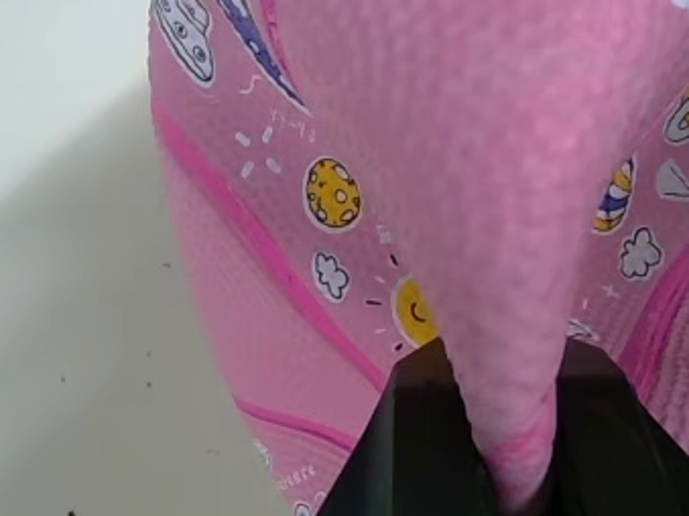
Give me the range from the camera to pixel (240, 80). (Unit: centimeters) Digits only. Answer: 11.8
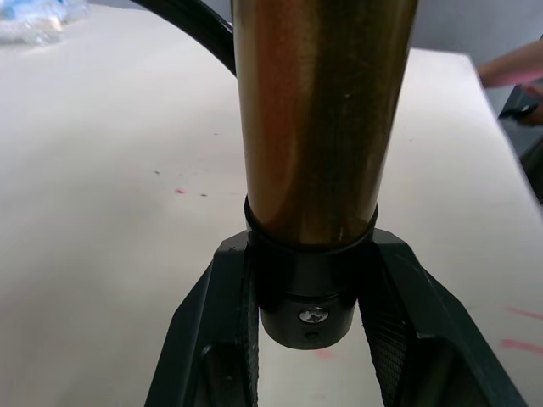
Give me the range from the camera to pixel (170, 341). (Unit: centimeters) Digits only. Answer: 6.1
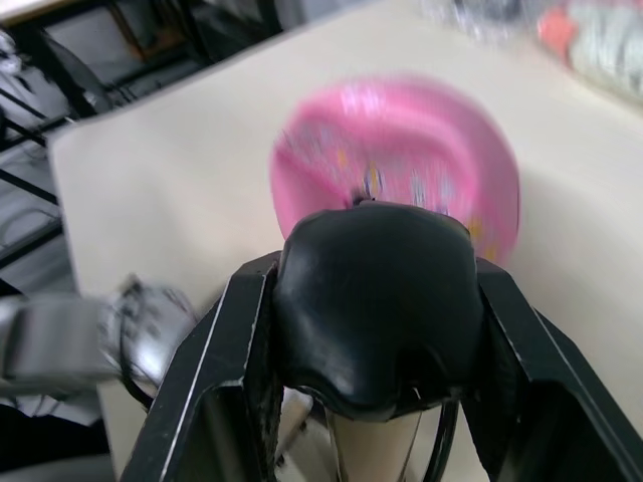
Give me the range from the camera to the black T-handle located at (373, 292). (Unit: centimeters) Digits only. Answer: 6.3
